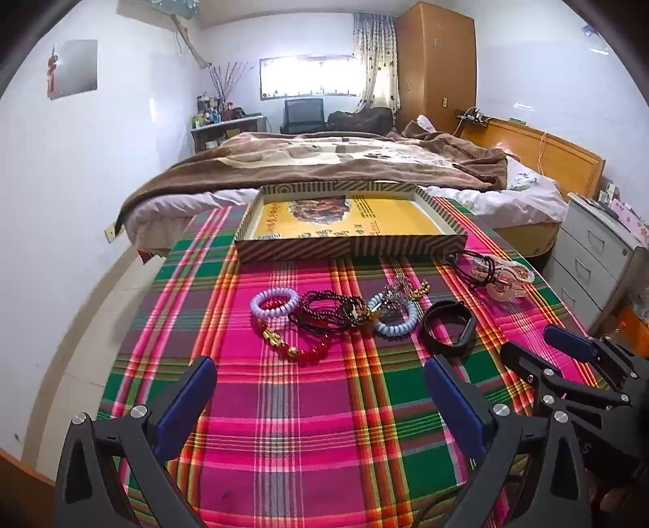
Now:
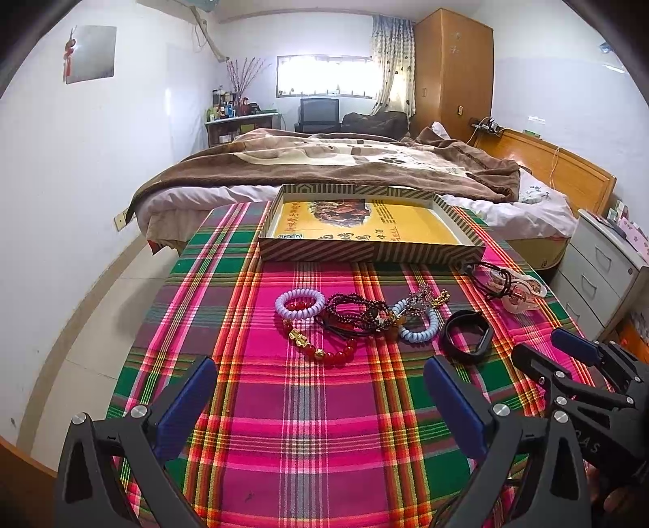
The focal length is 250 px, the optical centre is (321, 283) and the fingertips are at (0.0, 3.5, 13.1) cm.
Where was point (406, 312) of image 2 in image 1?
[382, 305]
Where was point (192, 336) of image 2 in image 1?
[173, 340]
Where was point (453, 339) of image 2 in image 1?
[434, 331]
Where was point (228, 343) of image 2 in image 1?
[206, 345]
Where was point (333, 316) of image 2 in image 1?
[307, 314]
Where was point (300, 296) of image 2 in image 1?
[276, 295]
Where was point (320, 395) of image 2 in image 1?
[293, 393]
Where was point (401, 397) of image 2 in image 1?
[377, 392]
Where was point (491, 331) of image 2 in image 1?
[474, 320]
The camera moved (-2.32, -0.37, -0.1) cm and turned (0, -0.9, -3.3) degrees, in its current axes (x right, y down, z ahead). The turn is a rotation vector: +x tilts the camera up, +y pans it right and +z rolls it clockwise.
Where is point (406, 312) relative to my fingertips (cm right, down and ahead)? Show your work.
In image 1: (382, 305)
Lens distortion: too large to triangulate
Estimated depth ≈ 23.9 cm
Right of the camera ≈ 8.5 cm
Down from the camera ≈ 2.8 cm
From the fingertips = (right, down, depth) − fingertips = (8.5, 2.8, 23.9) − (0.0, 3.5, 13.1) = (8.5, -0.7, 10.8) cm
Is that point where the fingertips would close? no
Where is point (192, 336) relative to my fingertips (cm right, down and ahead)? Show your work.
In image 1: (173, 340)
Lens distortion: too large to triangulate
Estimated depth ≈ 22.5 cm
Right of the camera ≈ -13.1 cm
Down from the camera ≈ 5.3 cm
From the fingertips = (right, down, depth) − fingertips = (-13.1, 5.3, 22.5) − (0.0, 3.5, 13.1) = (-13.1, 1.8, 9.4) cm
Is that point where the fingertips would close? no
